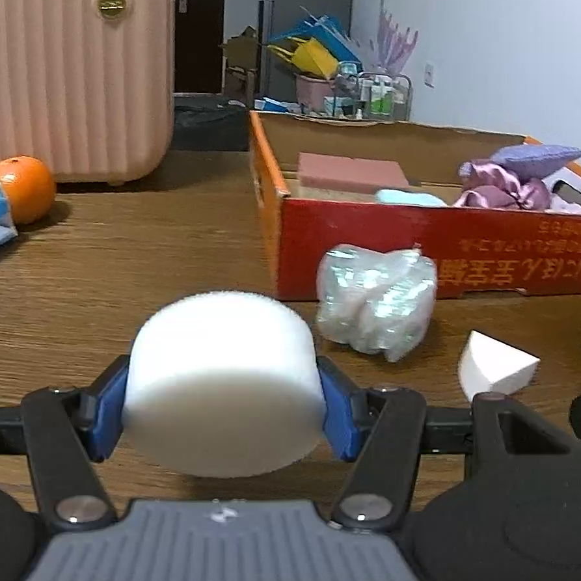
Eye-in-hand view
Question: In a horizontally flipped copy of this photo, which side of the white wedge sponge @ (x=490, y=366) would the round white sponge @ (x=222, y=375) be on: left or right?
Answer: right

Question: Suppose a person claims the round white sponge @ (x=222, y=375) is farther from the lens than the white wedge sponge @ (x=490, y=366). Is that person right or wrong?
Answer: wrong

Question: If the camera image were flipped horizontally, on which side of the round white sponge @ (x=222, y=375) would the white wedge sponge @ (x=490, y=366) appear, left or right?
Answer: left

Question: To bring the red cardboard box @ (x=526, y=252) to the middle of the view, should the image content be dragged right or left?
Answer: left

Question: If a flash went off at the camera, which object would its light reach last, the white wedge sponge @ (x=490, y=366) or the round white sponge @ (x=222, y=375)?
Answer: the white wedge sponge

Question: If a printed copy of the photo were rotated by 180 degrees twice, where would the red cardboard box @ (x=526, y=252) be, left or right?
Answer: right

